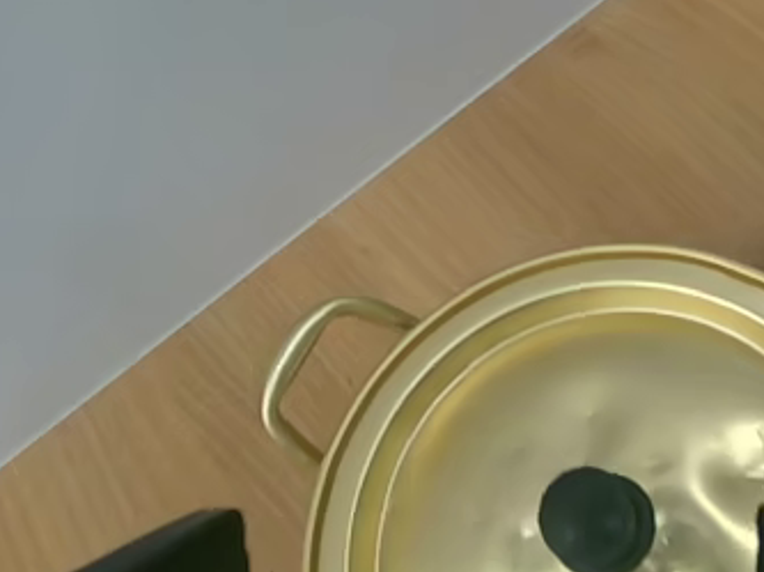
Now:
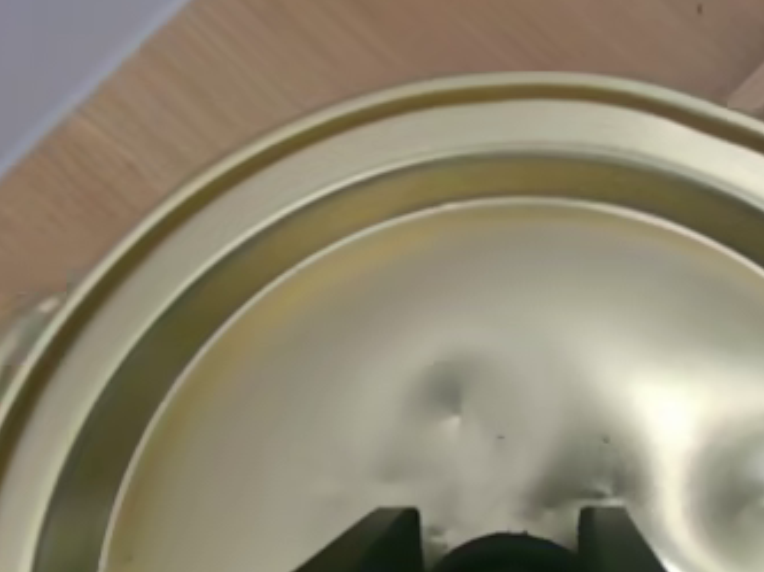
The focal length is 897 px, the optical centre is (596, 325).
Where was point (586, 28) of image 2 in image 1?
[697, 174]
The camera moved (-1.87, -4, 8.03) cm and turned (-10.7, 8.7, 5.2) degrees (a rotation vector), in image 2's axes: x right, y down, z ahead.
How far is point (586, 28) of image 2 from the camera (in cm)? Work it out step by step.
Same point in image 1: (697, 174)
Lens distortion: small
Corrected for the turn = (697, 174) rotated by (10.7, -8.7, -5.2) degrees = (539, -8)
Disparity in x = 539 - 586 = -47 px
Pixels from centre = 539 - 596 = -57 px
Depth = (focal length × move right - pixels from centre × move ahead) / disparity = (897 × (-1.87) - (-57) × 8.03) / (-47) = (-1677.39 - (-457.71)) / (-47) = -1219.68 / (-47) = 26.0 cm
